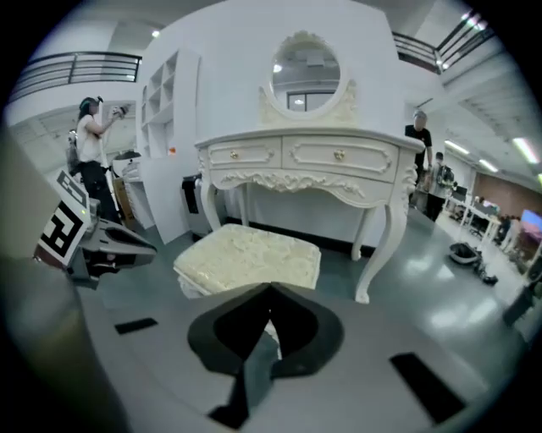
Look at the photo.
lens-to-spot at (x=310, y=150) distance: 39.3 cm
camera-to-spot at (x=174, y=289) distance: 61.6 cm
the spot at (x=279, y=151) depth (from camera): 44.4 cm
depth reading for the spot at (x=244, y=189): 98.3 cm
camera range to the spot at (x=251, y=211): 113.2 cm
